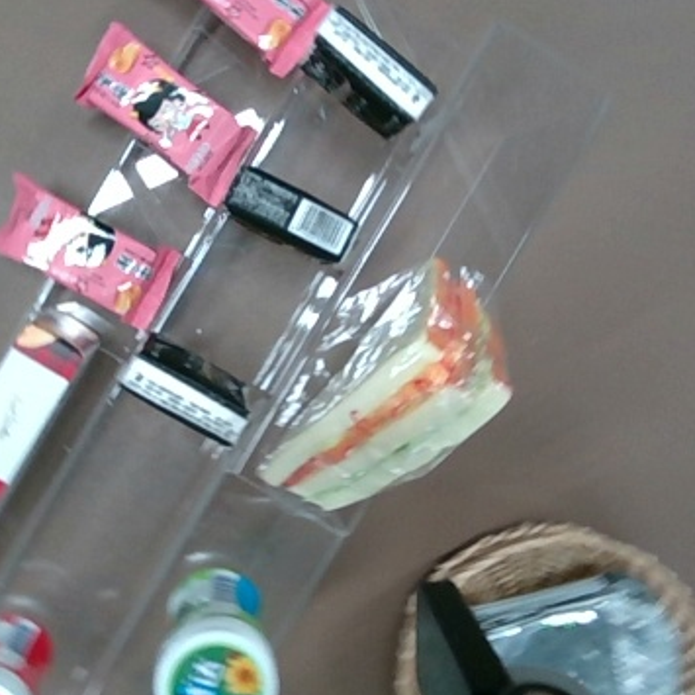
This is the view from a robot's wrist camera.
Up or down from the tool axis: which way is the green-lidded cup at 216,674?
down

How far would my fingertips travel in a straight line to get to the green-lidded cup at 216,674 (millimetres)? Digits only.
217

